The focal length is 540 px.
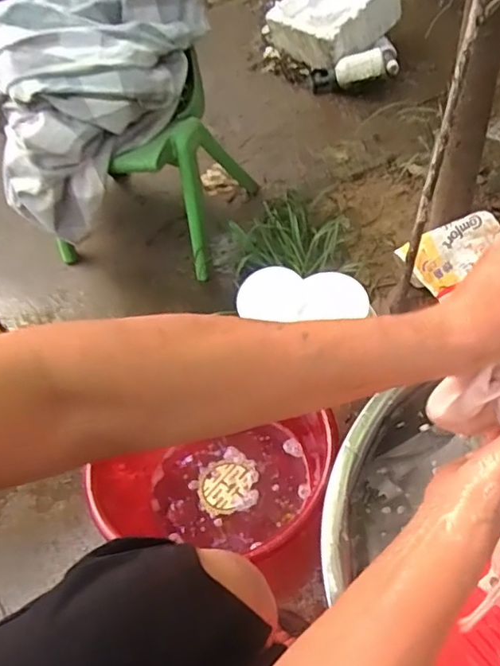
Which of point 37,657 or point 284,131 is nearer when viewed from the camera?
point 37,657

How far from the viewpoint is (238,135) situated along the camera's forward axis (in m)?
1.43

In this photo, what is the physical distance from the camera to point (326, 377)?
0.31m

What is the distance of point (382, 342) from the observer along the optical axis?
0.989ft

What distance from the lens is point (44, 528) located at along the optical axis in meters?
0.85

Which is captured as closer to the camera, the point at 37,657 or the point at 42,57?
the point at 37,657

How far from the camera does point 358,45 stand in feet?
5.18

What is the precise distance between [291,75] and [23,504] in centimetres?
132.9

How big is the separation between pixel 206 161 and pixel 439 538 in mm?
1225

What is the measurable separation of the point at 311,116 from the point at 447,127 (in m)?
0.83

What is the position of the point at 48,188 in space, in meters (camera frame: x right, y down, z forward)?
(-0.309, -0.219, 1.007)

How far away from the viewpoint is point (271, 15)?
1662mm

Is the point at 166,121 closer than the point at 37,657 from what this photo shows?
No

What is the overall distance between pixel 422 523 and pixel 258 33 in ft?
5.61

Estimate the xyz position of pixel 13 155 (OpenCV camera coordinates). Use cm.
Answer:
(-34.5, -25.7, 97.5)

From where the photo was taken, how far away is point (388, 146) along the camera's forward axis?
1.39 metres

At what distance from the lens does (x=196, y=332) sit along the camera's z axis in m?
0.32

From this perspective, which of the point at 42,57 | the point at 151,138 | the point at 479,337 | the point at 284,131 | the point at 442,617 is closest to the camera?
the point at 442,617

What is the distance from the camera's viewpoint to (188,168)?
40.57 inches

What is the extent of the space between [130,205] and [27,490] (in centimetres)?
67.2

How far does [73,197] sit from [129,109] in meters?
0.17

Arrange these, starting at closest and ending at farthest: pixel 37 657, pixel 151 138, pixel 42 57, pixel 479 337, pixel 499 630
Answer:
1. pixel 479 337
2. pixel 37 657
3. pixel 499 630
4. pixel 42 57
5. pixel 151 138

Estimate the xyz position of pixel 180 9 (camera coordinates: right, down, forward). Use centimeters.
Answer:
(-9.7, -52.3, 104.3)
